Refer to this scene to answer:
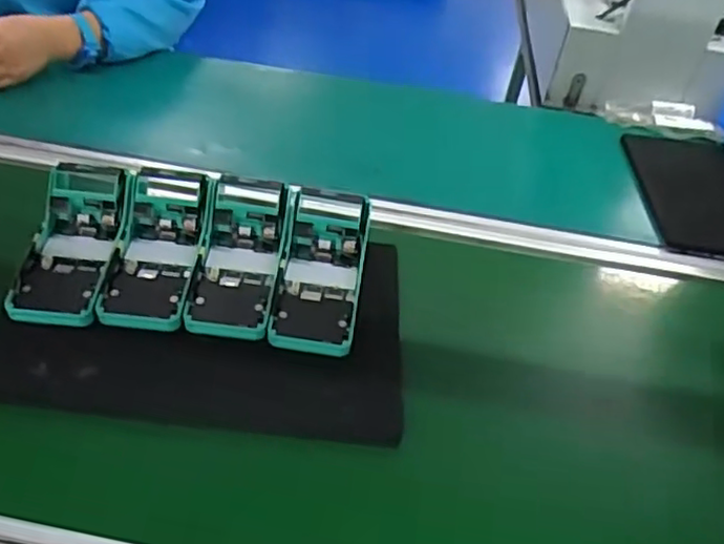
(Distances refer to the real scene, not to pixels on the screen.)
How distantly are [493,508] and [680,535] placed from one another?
0.18 meters

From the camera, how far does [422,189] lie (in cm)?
106.6

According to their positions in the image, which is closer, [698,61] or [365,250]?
[365,250]

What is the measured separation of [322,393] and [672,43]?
2.313 ft

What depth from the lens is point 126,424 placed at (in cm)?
56.9

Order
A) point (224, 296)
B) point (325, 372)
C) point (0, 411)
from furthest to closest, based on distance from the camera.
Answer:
point (325, 372)
point (224, 296)
point (0, 411)

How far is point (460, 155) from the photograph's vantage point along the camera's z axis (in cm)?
107.3

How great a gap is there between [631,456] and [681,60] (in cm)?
57.7

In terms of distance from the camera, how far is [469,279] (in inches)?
29.11

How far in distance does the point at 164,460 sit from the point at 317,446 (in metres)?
0.16

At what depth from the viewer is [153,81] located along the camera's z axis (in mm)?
996

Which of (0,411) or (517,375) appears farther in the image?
(517,375)

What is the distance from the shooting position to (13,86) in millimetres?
878

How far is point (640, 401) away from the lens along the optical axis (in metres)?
0.72

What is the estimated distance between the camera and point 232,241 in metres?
0.67

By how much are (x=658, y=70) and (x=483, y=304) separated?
502 mm

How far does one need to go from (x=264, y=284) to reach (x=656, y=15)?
2.282ft

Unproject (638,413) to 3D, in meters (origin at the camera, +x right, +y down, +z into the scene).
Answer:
(0.284, 0.145, 0.722)

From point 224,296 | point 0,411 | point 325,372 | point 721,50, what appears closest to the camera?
point 0,411

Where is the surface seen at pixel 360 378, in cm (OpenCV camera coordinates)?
(-0.2, 10.9, 69.9)

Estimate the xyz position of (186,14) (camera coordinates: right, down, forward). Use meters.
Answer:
(-0.267, -0.390, 1.014)

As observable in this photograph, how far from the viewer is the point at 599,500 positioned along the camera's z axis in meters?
0.72

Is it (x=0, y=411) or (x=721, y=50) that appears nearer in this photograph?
(x=0, y=411)
